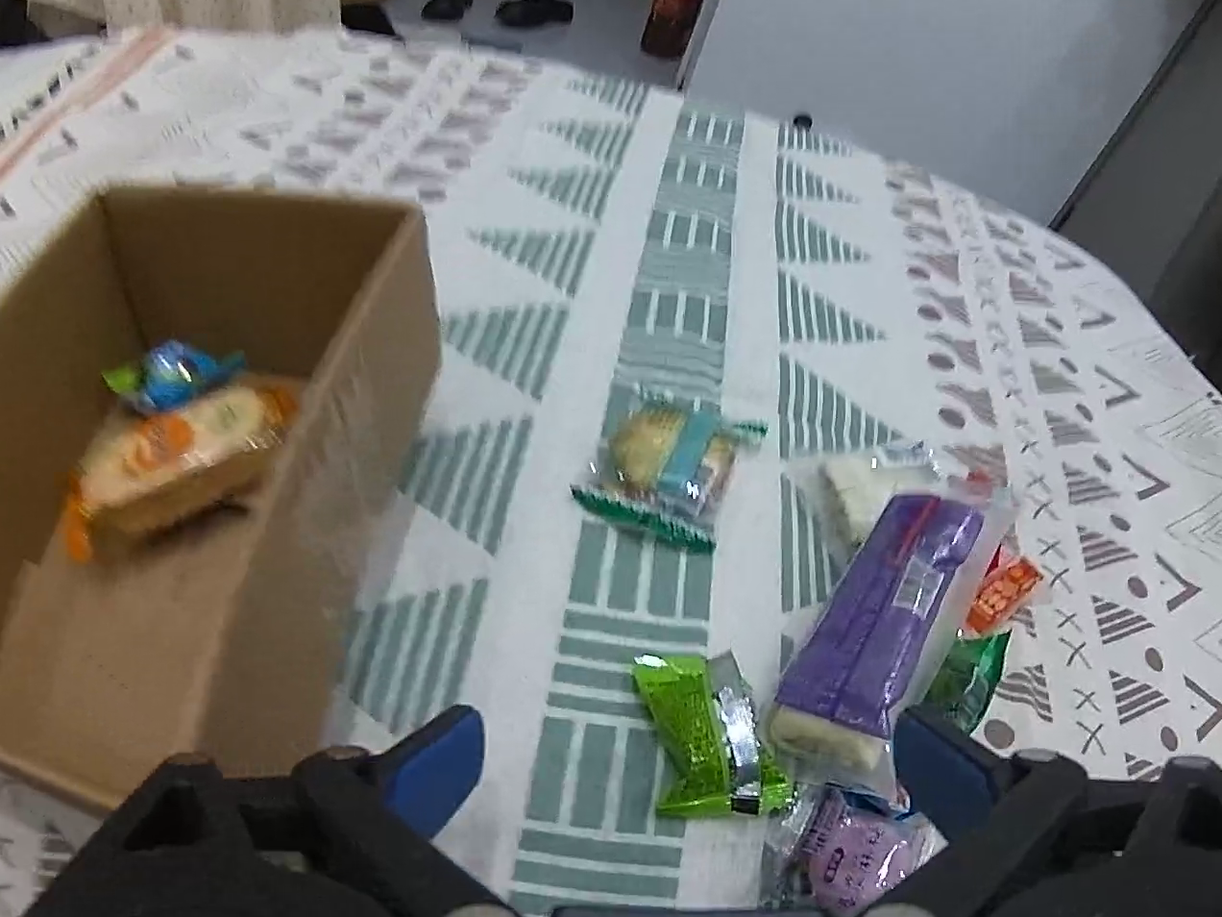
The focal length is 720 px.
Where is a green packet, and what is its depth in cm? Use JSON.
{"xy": [701, 703], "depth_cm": 23.1}
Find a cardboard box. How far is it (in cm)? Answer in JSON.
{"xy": [254, 278], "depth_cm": 22.2}
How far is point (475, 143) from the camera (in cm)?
41.7
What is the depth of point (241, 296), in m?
0.228
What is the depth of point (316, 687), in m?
0.177
